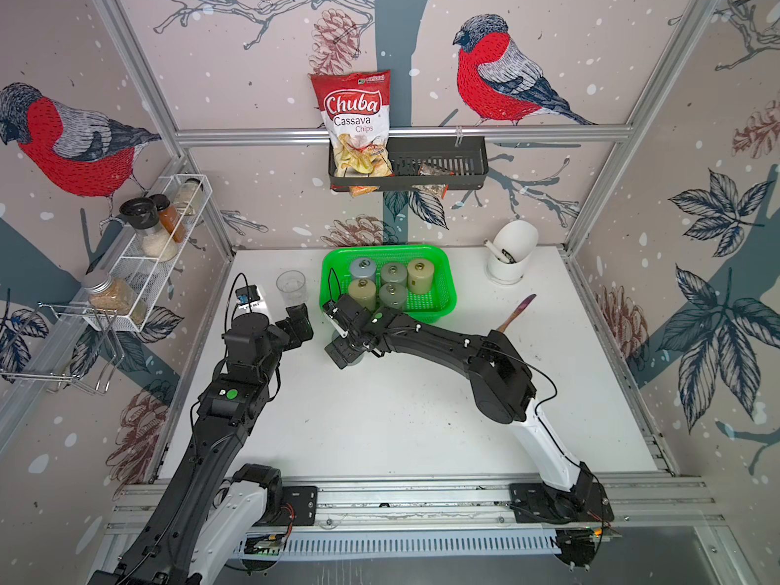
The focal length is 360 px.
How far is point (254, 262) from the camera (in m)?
1.23
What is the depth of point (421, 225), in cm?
122.5
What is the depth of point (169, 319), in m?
0.95
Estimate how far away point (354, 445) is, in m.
0.83
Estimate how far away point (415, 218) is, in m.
1.20
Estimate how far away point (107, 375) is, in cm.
64.8
